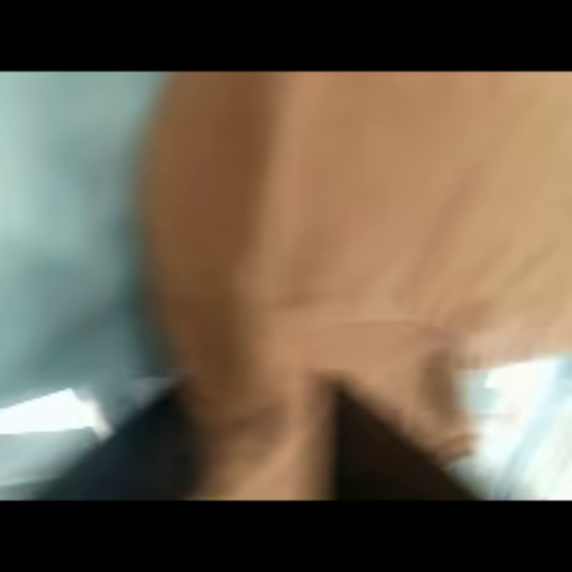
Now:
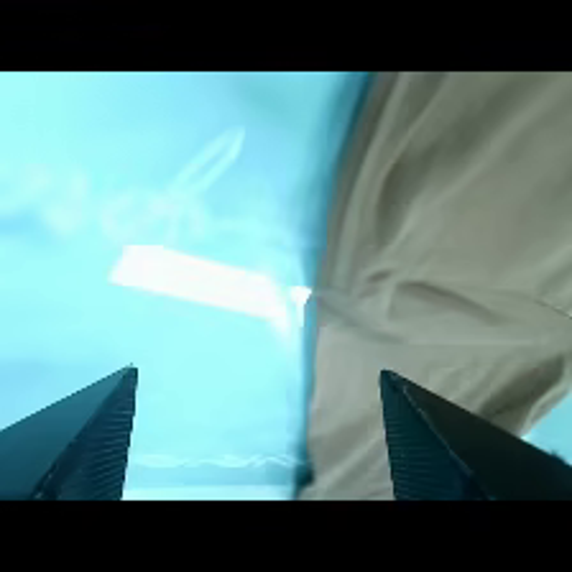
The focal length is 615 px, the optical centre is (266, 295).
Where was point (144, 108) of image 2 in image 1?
out of view
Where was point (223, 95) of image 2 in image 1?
out of view
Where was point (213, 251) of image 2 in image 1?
out of view
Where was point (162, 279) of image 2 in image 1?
out of view
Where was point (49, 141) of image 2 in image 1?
out of view
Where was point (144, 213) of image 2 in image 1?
out of view
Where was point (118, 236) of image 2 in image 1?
out of view
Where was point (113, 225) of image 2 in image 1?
out of view
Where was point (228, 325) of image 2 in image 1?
out of view
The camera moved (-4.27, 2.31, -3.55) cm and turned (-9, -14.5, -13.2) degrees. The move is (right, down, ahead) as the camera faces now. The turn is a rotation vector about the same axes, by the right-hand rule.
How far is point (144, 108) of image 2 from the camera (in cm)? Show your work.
In image 1: out of view, so can't triangulate
Depth ≈ 19.0 cm
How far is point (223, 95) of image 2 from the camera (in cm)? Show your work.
In image 1: out of view, so can't triangulate
Depth ≈ 19.3 cm
